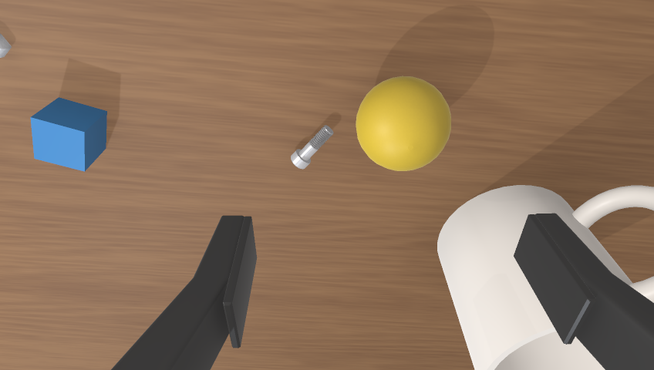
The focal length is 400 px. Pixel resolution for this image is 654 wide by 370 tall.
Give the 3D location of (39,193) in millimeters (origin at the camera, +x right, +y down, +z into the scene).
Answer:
(-156, 5, 216)

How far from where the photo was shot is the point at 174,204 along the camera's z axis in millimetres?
220

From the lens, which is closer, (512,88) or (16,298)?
(512,88)

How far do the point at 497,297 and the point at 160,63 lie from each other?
0.178 m

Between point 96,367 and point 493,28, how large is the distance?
1.172ft

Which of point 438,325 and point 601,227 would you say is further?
point 438,325

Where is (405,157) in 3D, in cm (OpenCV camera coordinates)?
(3.1, -1.1, 15.7)

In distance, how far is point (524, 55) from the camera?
17.3 cm

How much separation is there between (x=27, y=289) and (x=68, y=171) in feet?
0.361

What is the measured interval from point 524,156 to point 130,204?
8.32 inches

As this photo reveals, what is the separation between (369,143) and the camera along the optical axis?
161 millimetres

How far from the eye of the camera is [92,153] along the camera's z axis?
18.5cm

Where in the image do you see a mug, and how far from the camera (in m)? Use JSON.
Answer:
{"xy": [501, 284], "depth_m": 0.173}

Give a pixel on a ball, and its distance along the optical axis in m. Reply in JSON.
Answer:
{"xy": [403, 123], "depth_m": 0.151}

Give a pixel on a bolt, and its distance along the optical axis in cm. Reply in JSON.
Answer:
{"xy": [311, 148], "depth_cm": 19.1}

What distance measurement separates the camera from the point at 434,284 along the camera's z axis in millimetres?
258

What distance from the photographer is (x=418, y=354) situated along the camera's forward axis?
30.2cm

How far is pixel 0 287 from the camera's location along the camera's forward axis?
26.0cm

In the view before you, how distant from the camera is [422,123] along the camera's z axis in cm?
15.1

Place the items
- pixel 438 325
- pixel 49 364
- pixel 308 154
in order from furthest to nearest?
pixel 49 364
pixel 438 325
pixel 308 154

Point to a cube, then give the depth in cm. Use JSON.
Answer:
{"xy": [69, 133], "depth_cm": 17.1}
